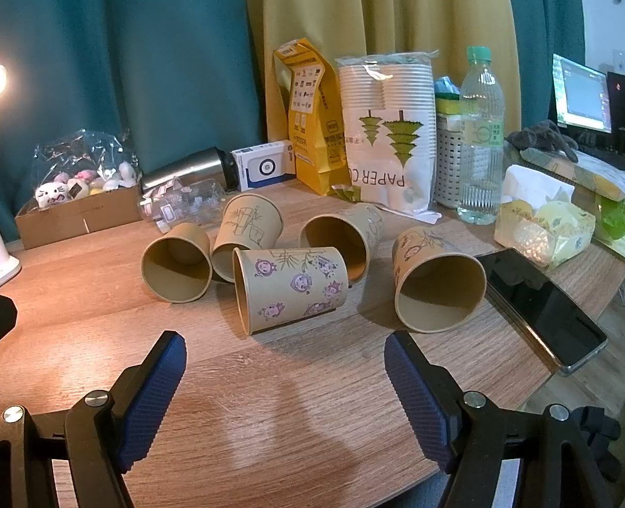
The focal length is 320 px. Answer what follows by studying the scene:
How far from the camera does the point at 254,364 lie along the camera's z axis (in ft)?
0.74

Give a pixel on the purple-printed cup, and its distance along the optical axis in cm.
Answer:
(289, 289), 23.2 cm

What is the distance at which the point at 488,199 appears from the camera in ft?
1.26

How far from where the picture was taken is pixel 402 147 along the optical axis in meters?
0.39

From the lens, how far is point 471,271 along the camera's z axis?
232mm

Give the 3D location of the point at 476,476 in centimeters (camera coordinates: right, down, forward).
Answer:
(3.5, 4.6, 4.9)

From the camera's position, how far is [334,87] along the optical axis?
45.1 cm

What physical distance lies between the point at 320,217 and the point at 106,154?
452mm

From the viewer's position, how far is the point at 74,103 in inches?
16.66

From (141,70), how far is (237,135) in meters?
0.23

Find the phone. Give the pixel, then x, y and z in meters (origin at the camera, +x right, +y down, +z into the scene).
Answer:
[544,307], at (0.211, 0.049, 0.231)

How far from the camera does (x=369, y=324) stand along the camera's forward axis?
259mm

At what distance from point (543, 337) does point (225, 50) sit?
620 millimetres

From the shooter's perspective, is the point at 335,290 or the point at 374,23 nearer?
the point at 335,290

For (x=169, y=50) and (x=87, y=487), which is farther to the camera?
(x=169, y=50)

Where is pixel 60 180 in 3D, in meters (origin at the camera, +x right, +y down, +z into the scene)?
(-0.436, -0.127, 0.421)

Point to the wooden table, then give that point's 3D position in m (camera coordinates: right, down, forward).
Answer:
(289, 406), at (-0.013, 0.100, 0.194)

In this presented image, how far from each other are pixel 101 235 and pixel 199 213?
19.3cm

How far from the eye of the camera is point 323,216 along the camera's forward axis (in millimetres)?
287

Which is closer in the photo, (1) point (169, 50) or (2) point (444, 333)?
(2) point (444, 333)
